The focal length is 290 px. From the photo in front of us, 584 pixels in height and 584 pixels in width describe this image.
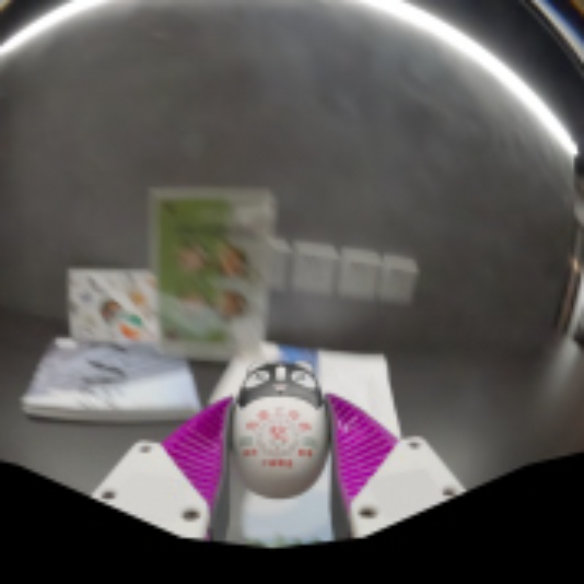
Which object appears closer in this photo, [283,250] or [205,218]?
[205,218]

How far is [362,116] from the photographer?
1.677 feet

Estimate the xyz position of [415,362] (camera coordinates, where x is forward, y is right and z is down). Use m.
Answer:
(0.650, 0.306, 0.174)

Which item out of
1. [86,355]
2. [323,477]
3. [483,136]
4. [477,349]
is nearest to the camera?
[323,477]

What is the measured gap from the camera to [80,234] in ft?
1.63

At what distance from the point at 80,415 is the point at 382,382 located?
52.0 cm

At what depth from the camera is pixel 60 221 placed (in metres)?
0.48

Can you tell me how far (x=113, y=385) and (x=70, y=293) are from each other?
0.818 feet

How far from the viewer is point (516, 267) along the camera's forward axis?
68.9cm

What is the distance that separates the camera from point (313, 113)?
49.8 cm

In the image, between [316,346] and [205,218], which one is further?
[316,346]

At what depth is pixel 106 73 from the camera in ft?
1.27

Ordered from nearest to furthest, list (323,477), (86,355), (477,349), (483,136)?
(323,477) → (86,355) → (483,136) → (477,349)

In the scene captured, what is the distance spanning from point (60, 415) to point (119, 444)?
0.357 ft

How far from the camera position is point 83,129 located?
0.42m

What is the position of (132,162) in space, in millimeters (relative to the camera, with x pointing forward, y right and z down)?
(473, -318, -264)

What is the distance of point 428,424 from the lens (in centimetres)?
43.3

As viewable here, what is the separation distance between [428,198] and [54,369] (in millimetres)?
848

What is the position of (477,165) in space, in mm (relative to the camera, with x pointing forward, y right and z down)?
(577, 493, -325)

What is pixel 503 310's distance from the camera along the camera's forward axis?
72.6 cm

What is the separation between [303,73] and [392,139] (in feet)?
0.77

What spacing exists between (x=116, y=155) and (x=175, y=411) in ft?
1.66

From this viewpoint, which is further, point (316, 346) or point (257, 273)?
point (316, 346)
